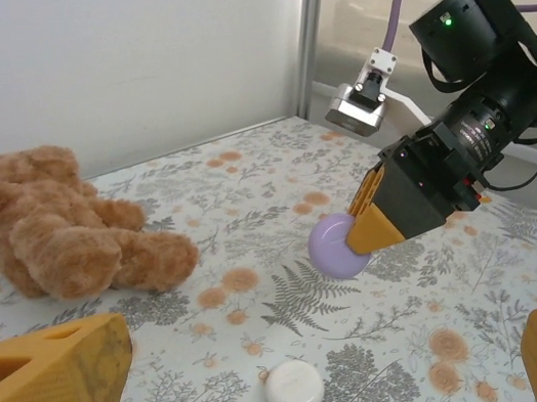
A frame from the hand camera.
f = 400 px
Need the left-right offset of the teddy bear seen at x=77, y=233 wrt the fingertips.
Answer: Left: 20.9 cm.
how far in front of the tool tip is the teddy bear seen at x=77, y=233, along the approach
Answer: 21.7 cm.
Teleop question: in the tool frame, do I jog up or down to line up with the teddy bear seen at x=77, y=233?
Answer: Down.
